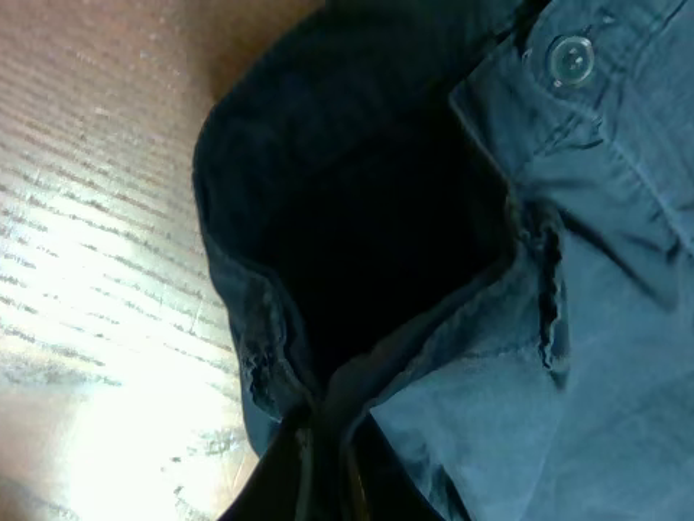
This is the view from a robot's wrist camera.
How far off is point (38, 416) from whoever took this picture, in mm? Approx. 160mm.
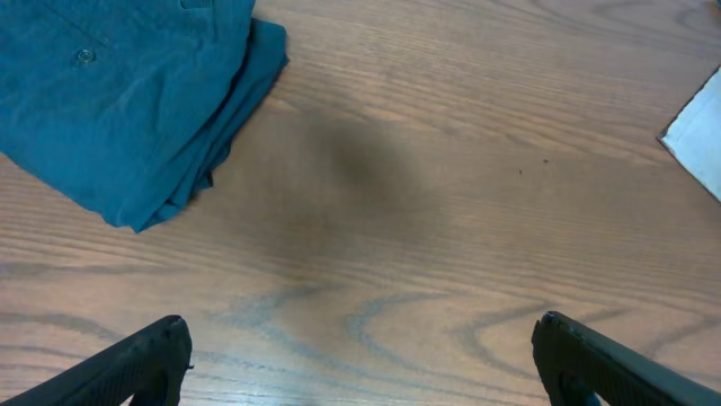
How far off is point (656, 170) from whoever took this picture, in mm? Approx. 447mm.
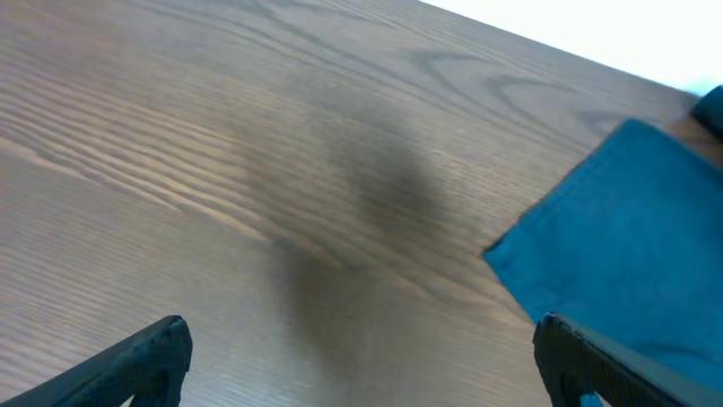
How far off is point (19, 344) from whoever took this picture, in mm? Approx. 234mm.
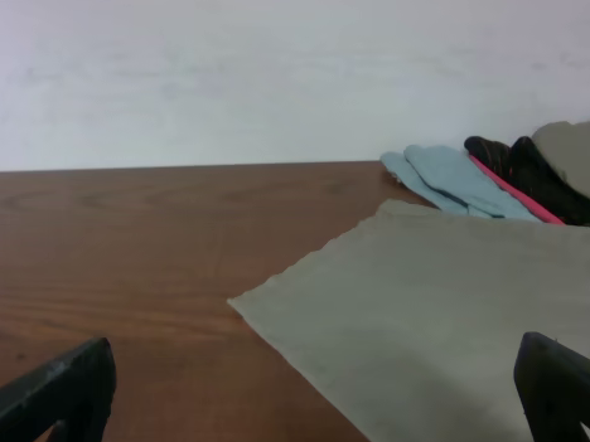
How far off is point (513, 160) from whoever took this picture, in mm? Approx. 494mm.
